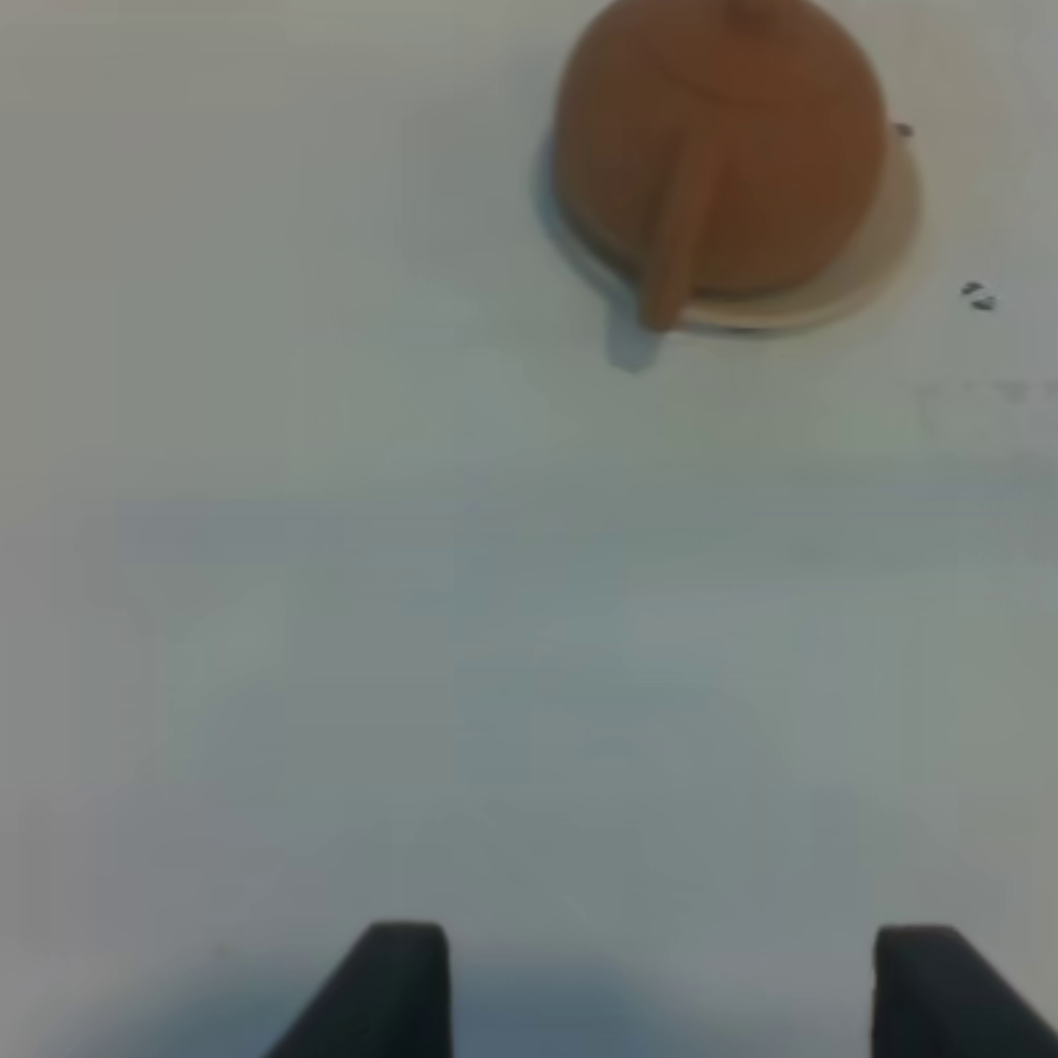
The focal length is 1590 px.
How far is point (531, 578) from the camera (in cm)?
38.2
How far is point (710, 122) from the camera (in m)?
0.397
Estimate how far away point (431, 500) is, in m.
0.393
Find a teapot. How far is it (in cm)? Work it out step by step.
Location: (720, 124)
Endpoints: (557, 190), (878, 83)
Span in pixels = sqrt((878 - 557)^2 + (190 - 83)^2) = 338 px
Actual span ≈ 9.0 cm
Depth = focal length * actual span / span in pixels = 1590 * 9.0 / 338 = 42.3 cm
